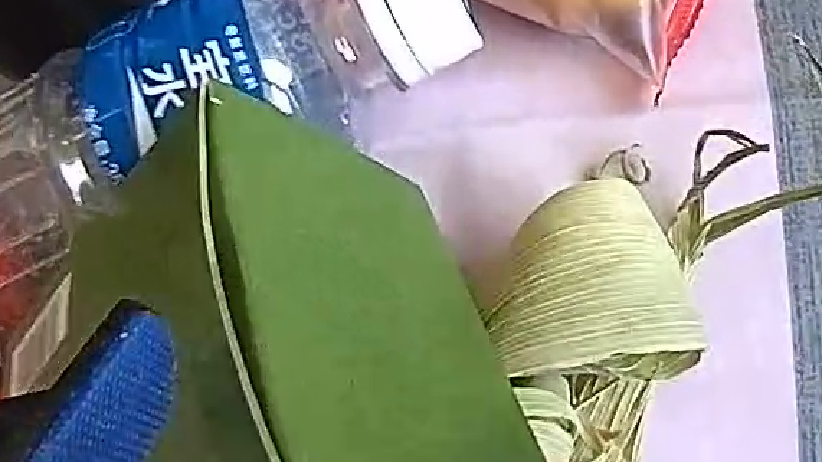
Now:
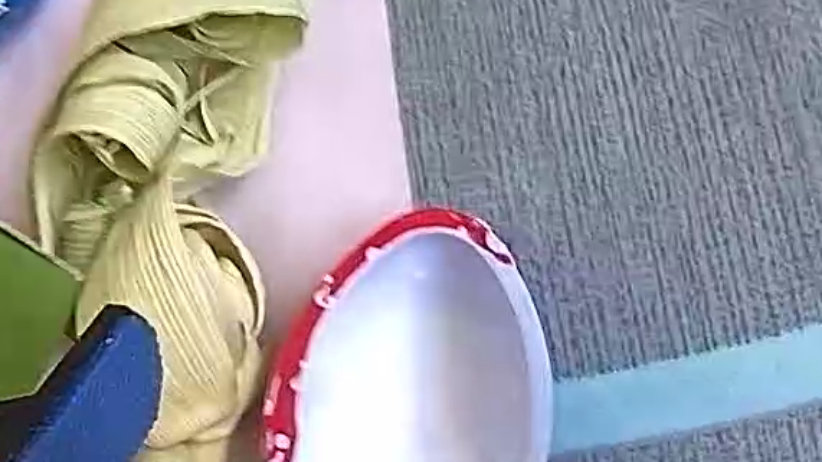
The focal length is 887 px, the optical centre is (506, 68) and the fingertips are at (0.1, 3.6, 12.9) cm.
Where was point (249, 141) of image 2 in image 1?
[623, 451]
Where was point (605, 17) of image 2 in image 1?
out of view
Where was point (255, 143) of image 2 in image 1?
[629, 453]
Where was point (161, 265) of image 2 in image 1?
out of view
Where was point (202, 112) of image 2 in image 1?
[586, 429]
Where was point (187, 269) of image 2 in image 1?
out of view
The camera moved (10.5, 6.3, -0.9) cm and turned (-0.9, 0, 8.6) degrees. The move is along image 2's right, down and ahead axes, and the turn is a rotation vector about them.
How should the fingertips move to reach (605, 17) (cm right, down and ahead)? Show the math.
In image 1: out of view, so can't triangulate
Estimated depth ≈ 19.3 cm
Right of the camera = (x - centre x) · depth / focal length = (605 - 506) · 19.3 / 887 = 2.2 cm
Down from the camera = (y - centre y) · depth / focal length = (17 - 68) · 19.3 / 887 = -1.1 cm
Offset = (right, down, depth) - fingertips = (2.2, -1.1, 19.3) - (0.1, 3.6, 12.9) = (2.1, -4.7, 6.4) cm
Would the fingertips close on that exact spot? no
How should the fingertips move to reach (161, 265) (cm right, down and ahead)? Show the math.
In image 1: out of view, so can't triangulate
Estimated depth ≈ 16.4 cm
Right of the camera ≈ -6.9 cm
Down from the camera ≈ 3.9 cm
Offset = (right, down, depth) - fingertips = (-6.9, 3.9, 16.4) - (0.1, 3.6, 12.9) = (-7.0, 0.3, 3.5) cm
Would the fingertips close on that exact spot? no
